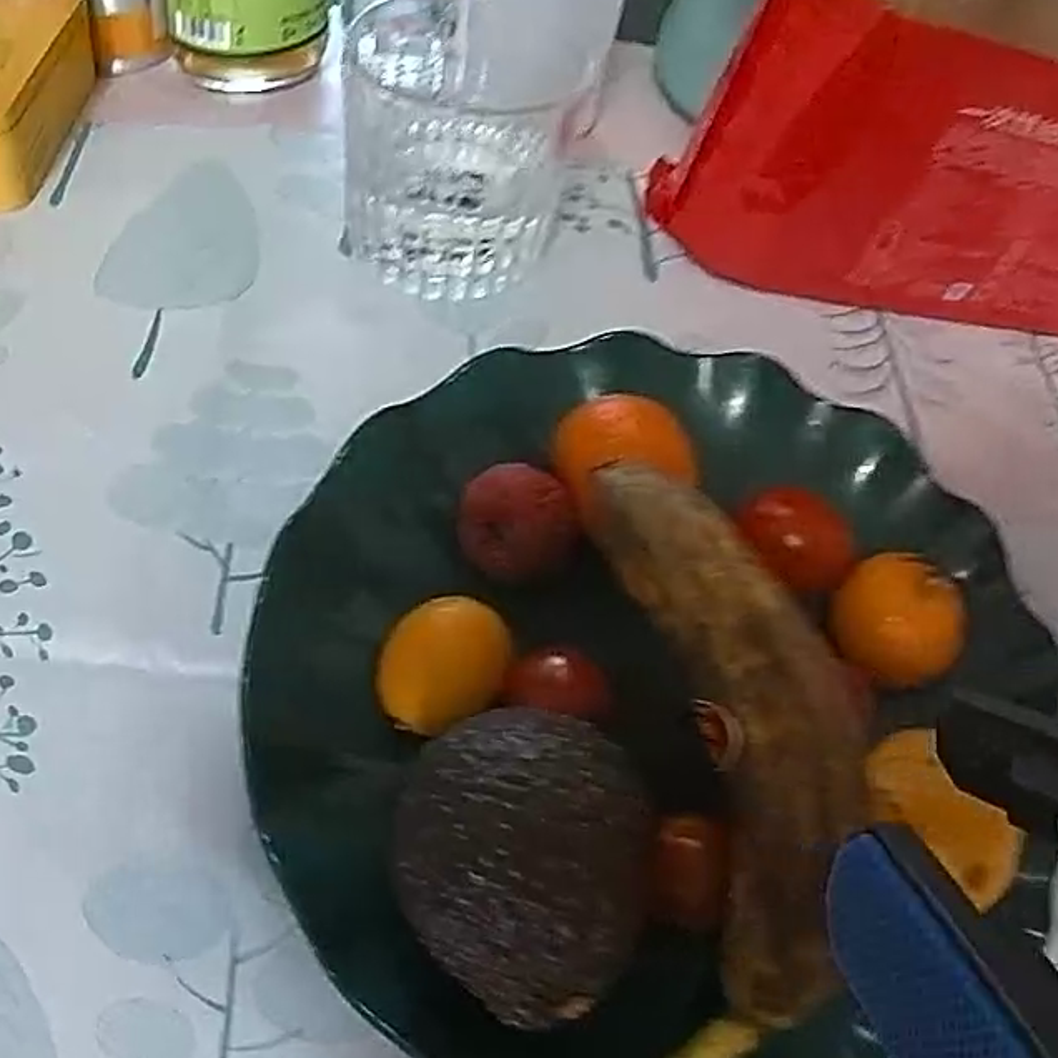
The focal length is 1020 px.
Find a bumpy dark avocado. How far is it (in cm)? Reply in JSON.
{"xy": [519, 812], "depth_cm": 20.1}
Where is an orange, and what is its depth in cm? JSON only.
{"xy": [897, 617], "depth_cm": 26.4}
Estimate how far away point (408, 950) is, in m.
0.223
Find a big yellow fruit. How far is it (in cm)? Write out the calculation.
Pixel: (444, 662)
Edge pixels: (376, 694), (508, 628)
Apparent size = √((508 − 376)² + (694 − 628)²) = 148 px
Physical size ≈ 3.8 cm
Depth = focal length × physical size / apparent size = 1020 × 3.8 / 148 = 26.2 cm
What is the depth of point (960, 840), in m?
0.211
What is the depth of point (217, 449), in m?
0.317
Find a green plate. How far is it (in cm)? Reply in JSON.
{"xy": [371, 543], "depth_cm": 28.3}
